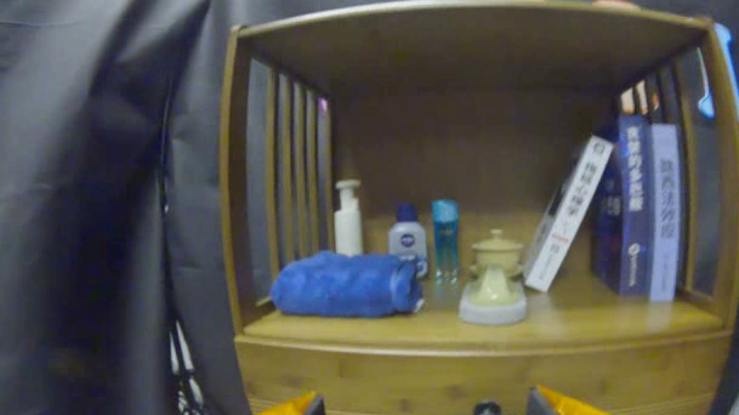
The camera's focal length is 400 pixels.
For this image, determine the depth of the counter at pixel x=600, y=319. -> The camera is 0.364 meters from the counter at pixel x=600, y=319.
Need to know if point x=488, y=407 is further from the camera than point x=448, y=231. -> no
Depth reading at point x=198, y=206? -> It's 0.796 meters away.
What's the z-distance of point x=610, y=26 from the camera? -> The camera is 0.347 meters from point x=610, y=26.
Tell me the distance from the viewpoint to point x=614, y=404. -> Estimated at 0.295 meters.
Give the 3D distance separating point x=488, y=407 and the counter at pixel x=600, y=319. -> I'd say 0.168 meters.
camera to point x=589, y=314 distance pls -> It's 0.384 meters away.
